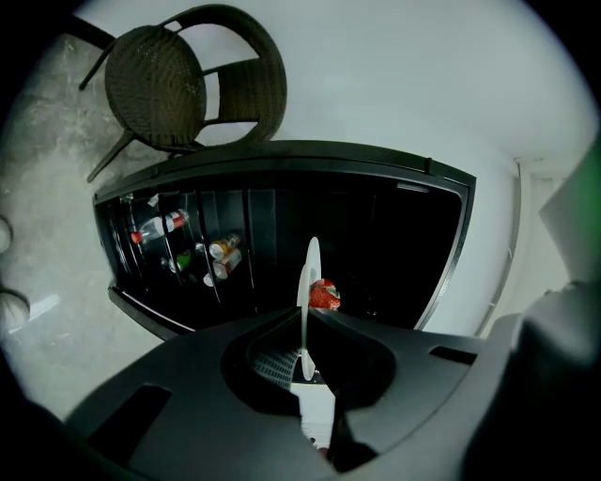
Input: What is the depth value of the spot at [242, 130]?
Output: 42.4 centimeters
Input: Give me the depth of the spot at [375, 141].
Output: 56.7 centimeters
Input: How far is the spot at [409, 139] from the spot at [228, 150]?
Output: 87.4 centimeters
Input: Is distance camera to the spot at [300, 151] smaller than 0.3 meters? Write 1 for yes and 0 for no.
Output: 1
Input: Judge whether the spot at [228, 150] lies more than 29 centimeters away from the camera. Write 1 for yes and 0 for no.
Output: 0
